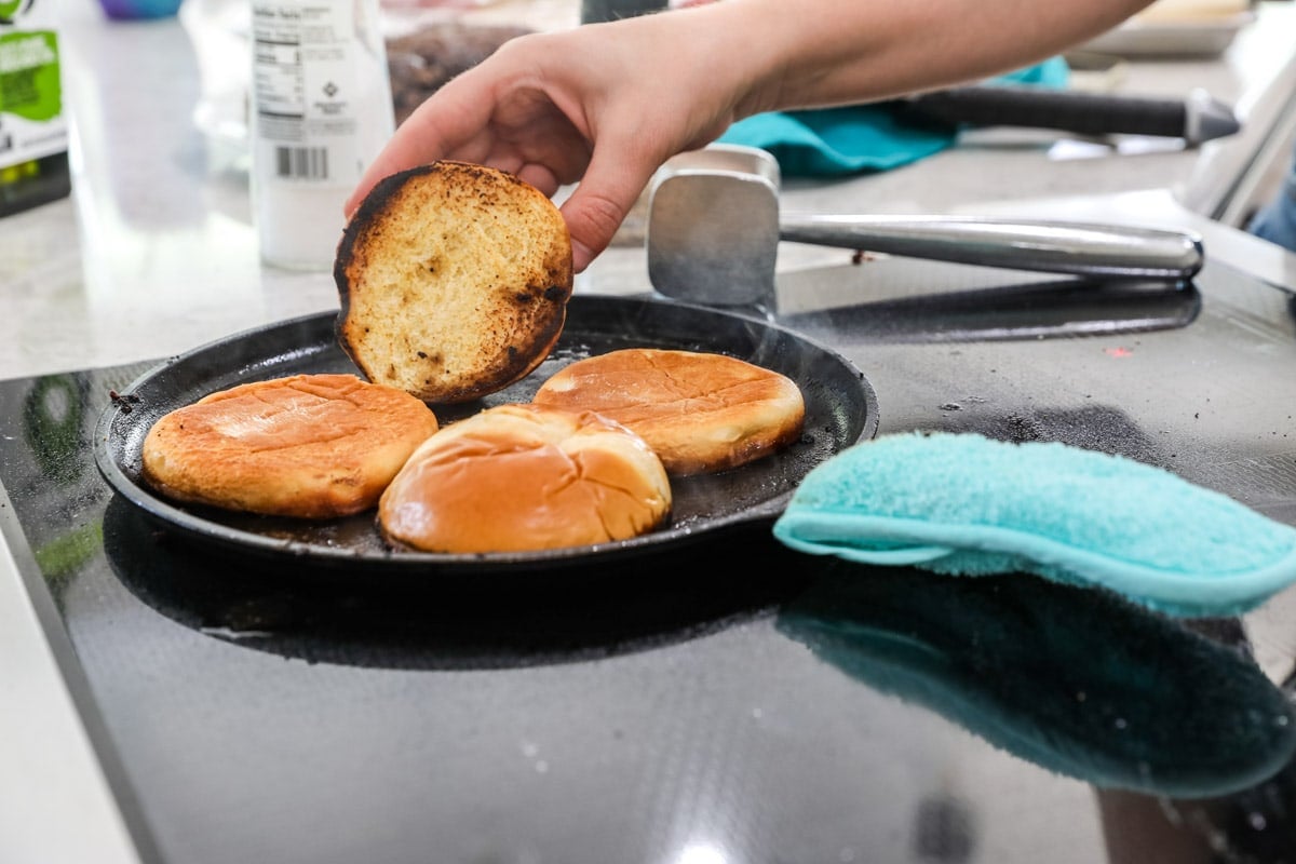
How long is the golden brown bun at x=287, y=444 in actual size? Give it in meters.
~0.094 m.
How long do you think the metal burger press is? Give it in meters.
~0.237 m.
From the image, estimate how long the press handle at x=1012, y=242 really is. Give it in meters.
~0.183 m.
